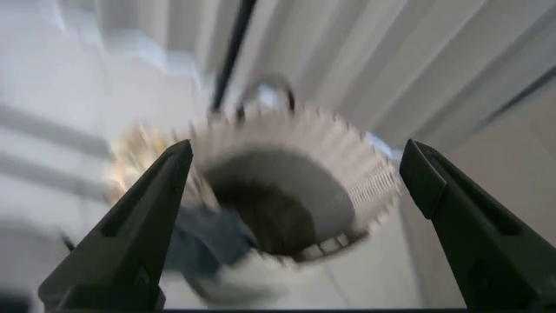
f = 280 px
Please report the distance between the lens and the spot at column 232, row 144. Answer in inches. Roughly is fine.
24 in.

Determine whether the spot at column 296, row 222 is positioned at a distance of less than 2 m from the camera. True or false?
True.

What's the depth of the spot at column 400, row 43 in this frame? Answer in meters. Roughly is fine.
1.04 m.

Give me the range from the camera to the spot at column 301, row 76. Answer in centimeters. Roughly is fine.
118 cm.

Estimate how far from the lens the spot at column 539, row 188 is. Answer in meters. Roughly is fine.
0.82 m.

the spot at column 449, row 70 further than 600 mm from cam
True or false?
True.

